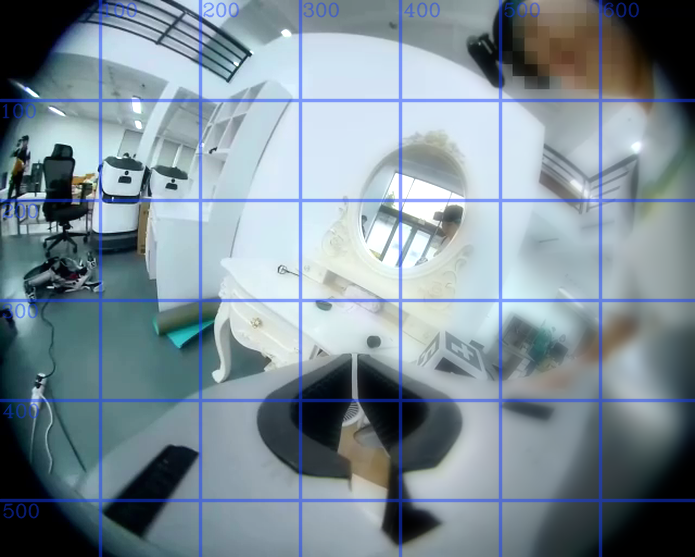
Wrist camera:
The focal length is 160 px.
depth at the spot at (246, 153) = 89 cm
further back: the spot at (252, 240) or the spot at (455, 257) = the spot at (252, 240)
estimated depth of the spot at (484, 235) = 56 cm
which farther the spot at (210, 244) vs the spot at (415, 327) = the spot at (210, 244)
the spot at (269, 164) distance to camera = 96 cm
